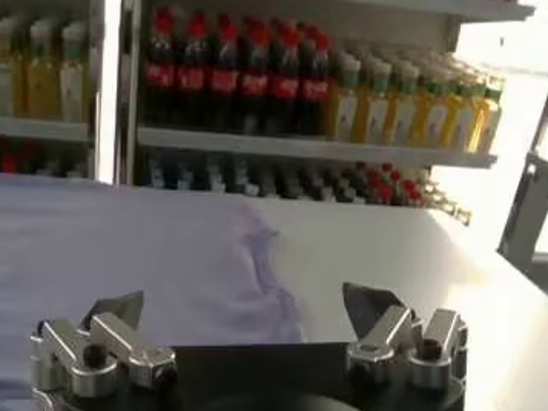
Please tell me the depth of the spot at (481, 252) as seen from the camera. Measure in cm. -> 60.9
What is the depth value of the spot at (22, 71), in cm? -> 103.9
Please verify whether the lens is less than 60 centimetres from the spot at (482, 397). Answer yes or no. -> yes
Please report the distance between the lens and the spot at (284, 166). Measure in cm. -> 146.8
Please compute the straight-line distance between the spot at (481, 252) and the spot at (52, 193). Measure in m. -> 0.504
